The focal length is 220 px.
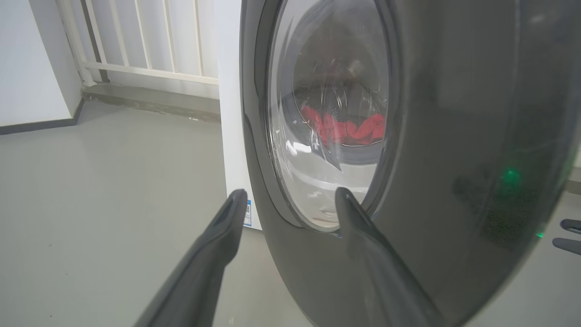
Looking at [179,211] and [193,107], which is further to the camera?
[193,107]

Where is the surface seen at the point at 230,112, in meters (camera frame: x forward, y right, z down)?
(0.494, -0.132, -0.137)

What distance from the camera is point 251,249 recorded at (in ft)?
2.057

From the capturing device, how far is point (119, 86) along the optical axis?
1313mm

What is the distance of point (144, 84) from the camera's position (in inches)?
50.97

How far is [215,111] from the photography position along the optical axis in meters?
1.143

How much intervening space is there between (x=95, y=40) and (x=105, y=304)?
1378mm

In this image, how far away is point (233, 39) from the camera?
41.7 centimetres

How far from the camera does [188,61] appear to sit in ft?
3.550

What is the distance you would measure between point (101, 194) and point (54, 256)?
0.734 feet

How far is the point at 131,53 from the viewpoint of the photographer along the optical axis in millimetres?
1137

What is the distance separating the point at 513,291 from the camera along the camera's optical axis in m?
0.666

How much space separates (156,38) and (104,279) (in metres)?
1.104

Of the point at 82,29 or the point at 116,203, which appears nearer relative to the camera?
the point at 116,203

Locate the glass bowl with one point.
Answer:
(327, 114)

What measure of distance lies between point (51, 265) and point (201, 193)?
0.397 metres

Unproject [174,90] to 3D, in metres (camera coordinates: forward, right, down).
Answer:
(1.272, -0.669, -0.486)
